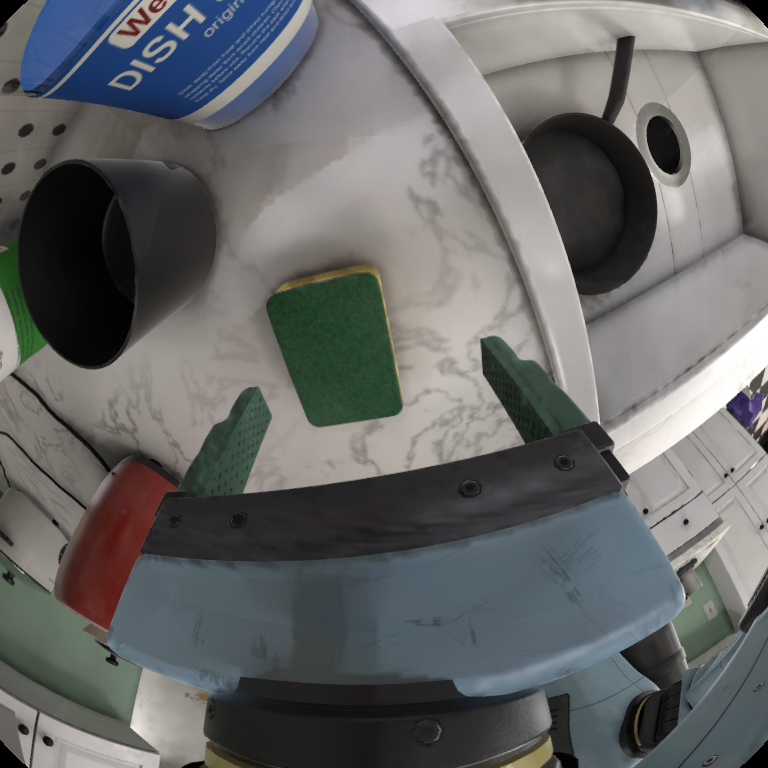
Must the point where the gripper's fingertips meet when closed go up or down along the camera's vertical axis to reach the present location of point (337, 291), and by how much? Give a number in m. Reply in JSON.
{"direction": "up", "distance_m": 0.047}

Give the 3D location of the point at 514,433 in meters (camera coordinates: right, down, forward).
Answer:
(0.115, 0.044, 0.261)

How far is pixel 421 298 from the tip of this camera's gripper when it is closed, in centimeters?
7.5

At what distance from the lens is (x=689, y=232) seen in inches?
11.28

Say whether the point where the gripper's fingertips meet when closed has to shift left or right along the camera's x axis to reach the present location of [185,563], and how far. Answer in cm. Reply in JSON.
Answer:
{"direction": "left", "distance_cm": 3.5}

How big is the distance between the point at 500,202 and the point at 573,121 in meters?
0.230

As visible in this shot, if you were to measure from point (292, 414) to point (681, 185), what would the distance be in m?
0.607

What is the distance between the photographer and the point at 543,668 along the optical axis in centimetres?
2.6

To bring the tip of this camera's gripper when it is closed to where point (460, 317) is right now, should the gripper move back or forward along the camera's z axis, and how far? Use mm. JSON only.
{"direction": "forward", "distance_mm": 51}

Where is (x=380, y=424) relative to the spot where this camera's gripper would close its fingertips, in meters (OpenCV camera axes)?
(0.004, 0.035, 0.098)

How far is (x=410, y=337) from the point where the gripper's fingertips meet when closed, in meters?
0.070

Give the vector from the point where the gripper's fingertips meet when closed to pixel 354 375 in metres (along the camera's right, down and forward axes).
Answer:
(-0.011, -0.003, 0.036)

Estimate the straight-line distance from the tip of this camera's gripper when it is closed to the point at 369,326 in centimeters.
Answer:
3.5

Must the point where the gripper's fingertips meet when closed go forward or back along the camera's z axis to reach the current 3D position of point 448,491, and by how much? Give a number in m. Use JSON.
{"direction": "back", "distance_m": 0.094}

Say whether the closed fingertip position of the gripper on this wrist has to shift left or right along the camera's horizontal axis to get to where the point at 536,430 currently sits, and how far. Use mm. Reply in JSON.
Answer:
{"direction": "right", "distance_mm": 56}

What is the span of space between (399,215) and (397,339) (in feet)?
0.268

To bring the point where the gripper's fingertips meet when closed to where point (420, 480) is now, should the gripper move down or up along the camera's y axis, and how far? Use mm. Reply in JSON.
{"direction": "down", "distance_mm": 22}

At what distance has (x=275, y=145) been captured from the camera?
14.0 cm

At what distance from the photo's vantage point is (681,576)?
2.496 ft

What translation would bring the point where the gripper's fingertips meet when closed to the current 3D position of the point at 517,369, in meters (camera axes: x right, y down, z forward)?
(0.057, -0.003, -0.041)
